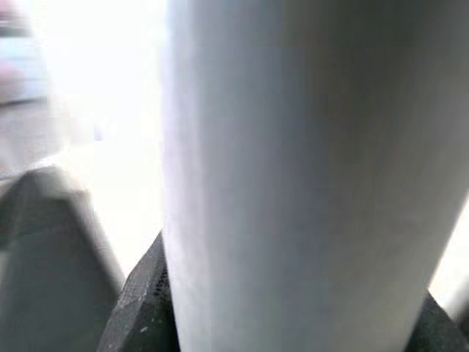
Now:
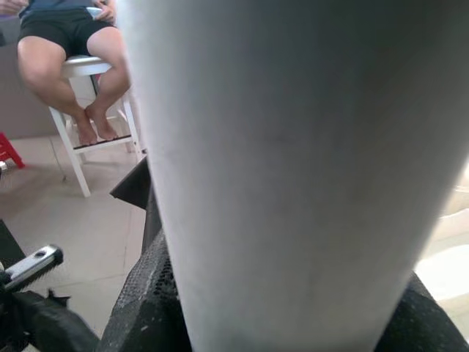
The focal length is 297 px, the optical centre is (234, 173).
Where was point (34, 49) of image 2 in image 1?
out of view
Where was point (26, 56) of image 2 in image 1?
out of view
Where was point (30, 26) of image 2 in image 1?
out of view
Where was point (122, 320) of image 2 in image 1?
on the gripper
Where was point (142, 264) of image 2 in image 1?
on the gripper
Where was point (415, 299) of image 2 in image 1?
on the gripper
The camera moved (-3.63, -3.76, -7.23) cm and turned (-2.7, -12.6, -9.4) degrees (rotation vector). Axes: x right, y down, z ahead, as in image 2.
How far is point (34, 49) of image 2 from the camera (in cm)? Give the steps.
Same point in image 1: out of view, so can't triangulate
Depth ≈ 103.2 cm
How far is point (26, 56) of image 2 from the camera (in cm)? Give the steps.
Same point in image 1: out of view, so can't triangulate
Depth ≈ 102.3 cm
